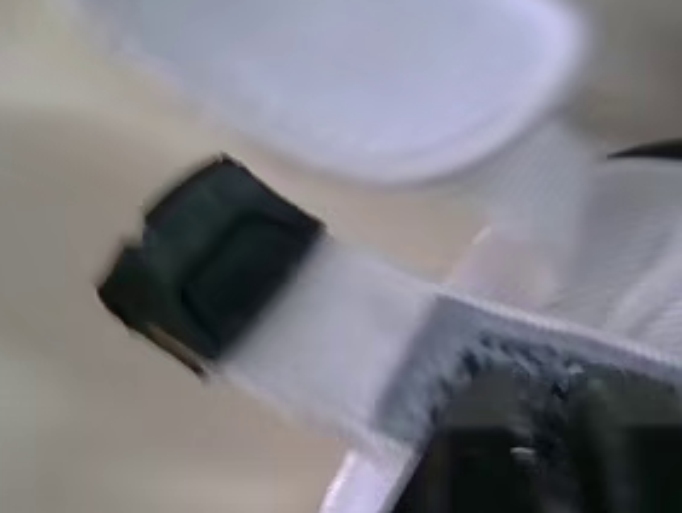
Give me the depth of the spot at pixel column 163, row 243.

The z-distance from the camera to the spot at pixel column 163, row 243 is 105 millimetres.

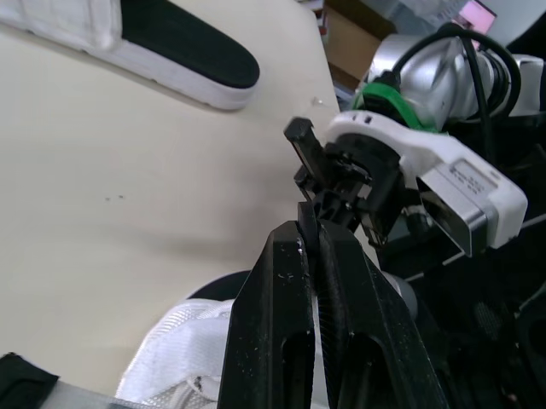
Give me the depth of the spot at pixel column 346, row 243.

The z-distance from the camera to the spot at pixel column 346, row 243 is 77 millimetres.

